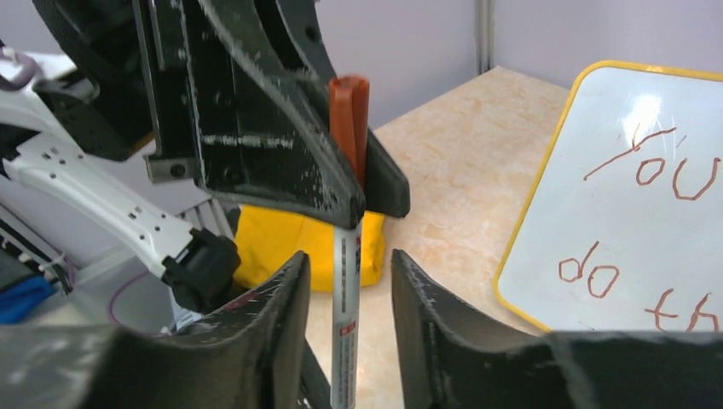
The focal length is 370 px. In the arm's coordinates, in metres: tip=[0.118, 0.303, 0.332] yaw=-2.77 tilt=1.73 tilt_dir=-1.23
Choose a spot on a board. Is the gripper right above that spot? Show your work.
Board: pixel (610, 266)
Spot straight below the gripper: (351, 257)
Error right in the picture: about 0.208 m
Error up in the picture: about 0.131 m (as if seen from straight overhead; perspective puts the point's pixel below the landing spot)
Picture right, in the arm's axes = (cos(yaw), sin(yaw)) = (cos(-2.77), sin(-2.77)) = (-0.932, -0.363)
Picture up, in the arm's axes = (-sin(yaw), cos(yaw)) = (0.363, -0.932)
Move = error right * picture right + error up * picture up = 0.208 * (-0.932, -0.363) + 0.131 * (0.363, -0.932) = (-0.146, -0.198) m
Target = tip + move = (0.118, 0.303) + (-0.146, -0.198) = (-0.028, 0.105) m
Distance to move = sqrt((-0.146)^2 + (-0.198)^2) = 0.246 m
Lined up (within 0.02 m)? 0.246 >= 0.02, so no
